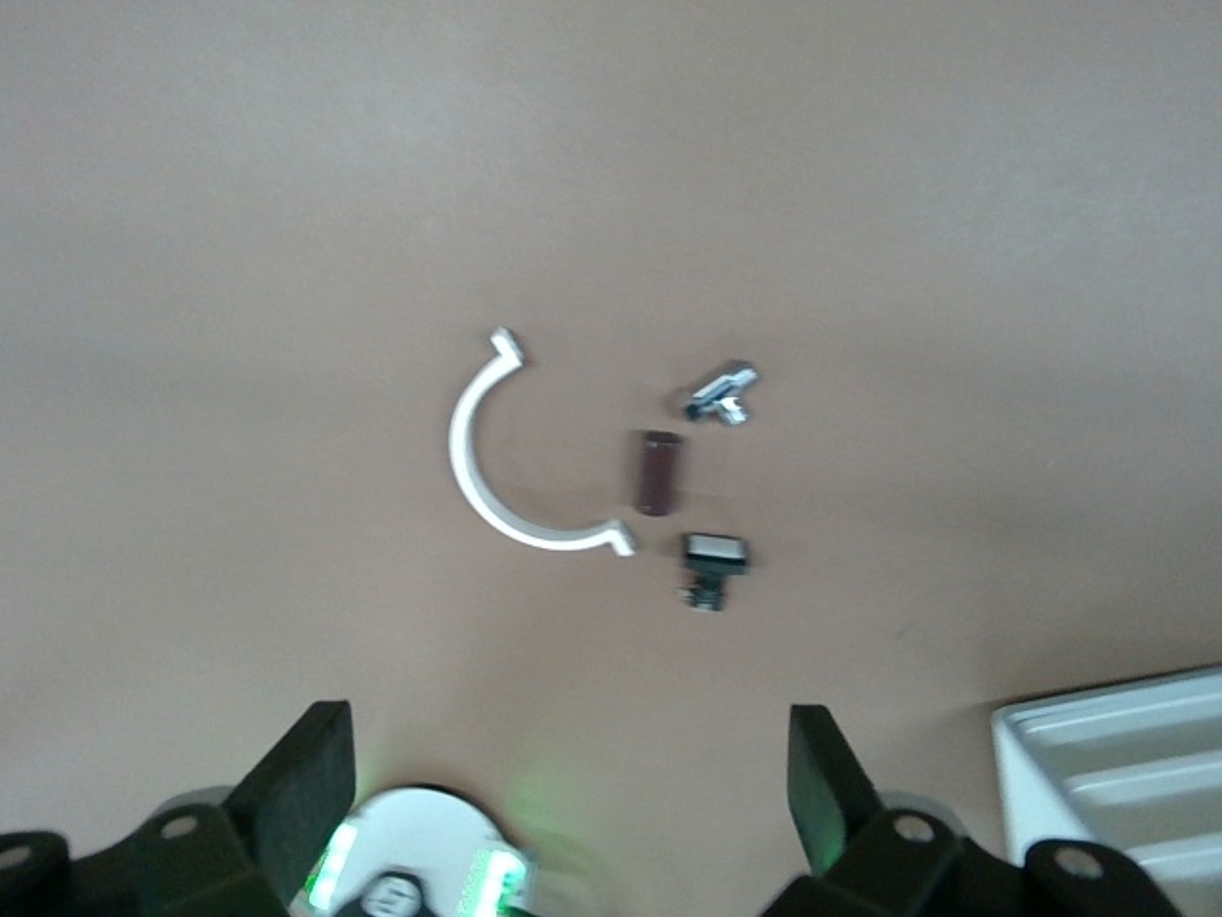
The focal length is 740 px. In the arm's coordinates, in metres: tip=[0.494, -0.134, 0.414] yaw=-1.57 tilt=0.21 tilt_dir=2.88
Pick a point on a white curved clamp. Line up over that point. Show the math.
White curved clamp: at (613, 533)
Where the gripper would land: (633, 389)
Offset right in the image ~ -0.016 m
Offset up in the image ~ -0.111 m
Image right, in the arm's axes = (cos(yaw), sin(yaw)) = (cos(-1.57), sin(-1.57)) = (0.001, -1.000)
Image up, in the arm's axes = (-sin(yaw), cos(yaw)) = (1.000, 0.001)
Move = offset right * image right + offset up * image up = -0.016 * (0.001, -1.000) + (-0.111) * (1.000, 0.001) = (-0.111, 0.016) m
Target = tip + move = (0.494, -0.134) + (-0.111, 0.016) = (0.383, -0.118) m
Length of the move = sqrt((-0.111)**2 + 0.016**2) = 0.112 m
Lined up already (within 0.02 m)? 0.112 >= 0.02, so no
